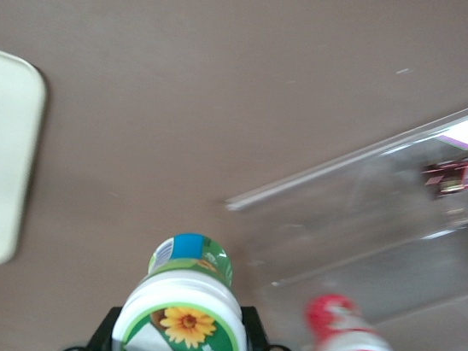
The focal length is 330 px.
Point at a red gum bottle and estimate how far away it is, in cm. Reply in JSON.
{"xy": [352, 339], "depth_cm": 26.4}
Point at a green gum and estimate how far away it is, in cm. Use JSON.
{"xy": [181, 340], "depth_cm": 12.5}
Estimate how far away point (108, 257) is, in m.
0.438
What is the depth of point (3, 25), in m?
0.374
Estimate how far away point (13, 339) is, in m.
0.477
